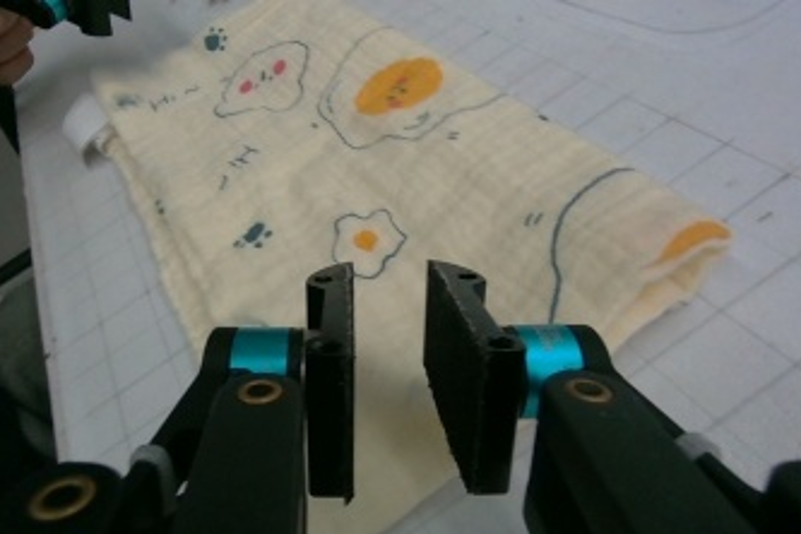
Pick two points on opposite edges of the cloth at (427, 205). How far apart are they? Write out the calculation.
Physical span ≈ 14.9 cm
Opposite edges: (188, 330), (568, 132)
Span in pixels = √((568 − 188)² + (330 − 132)²) = 428 px
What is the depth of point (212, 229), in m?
0.223
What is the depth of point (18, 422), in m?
0.312
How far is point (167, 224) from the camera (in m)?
0.237
